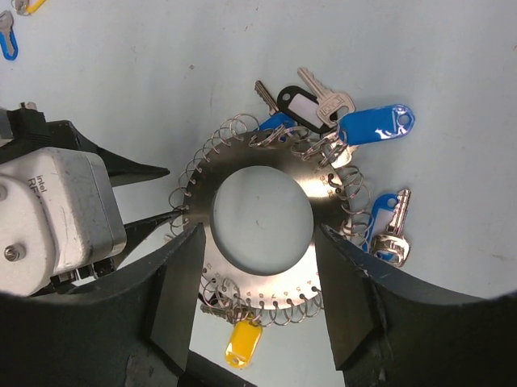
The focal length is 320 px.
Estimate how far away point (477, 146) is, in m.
0.19
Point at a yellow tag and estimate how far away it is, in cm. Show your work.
Pixel: (242, 342)
Edge pixels: (230, 339), (254, 349)
Apparent span = sqrt((254 - 230)^2 + (349 - 339)^2) = 26 px
Real span ≈ 2.2 cm
Distance from the camera = focal length * real span / apparent span = 320 * 2.2 / 26 = 27.1 cm
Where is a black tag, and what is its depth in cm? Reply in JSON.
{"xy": [295, 102], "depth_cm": 23.7}
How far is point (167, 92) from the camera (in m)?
0.28
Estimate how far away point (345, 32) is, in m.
0.22
